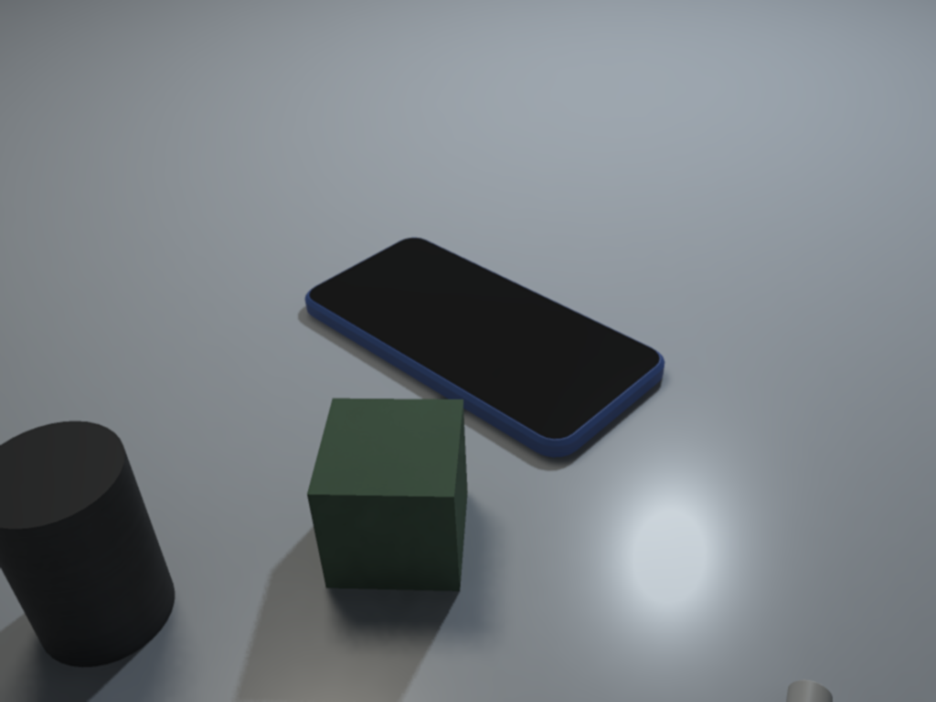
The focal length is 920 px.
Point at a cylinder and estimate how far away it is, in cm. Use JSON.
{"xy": [80, 544], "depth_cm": 22.8}
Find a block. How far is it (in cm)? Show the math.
Position in the image: (391, 494)
Opposite edges: (385, 588), (389, 398)
Apparent size = sqrt((389 - 385)^2 + (588 - 398)^2) = 190 px
Physical size ≈ 5.6 cm
Depth = focal length * physical size / apparent size = 920 * 5.6 / 190 = 27.1 cm
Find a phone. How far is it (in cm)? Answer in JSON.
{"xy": [489, 344], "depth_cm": 35.1}
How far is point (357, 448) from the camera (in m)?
0.261
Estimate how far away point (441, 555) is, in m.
0.260
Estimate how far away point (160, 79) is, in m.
0.608
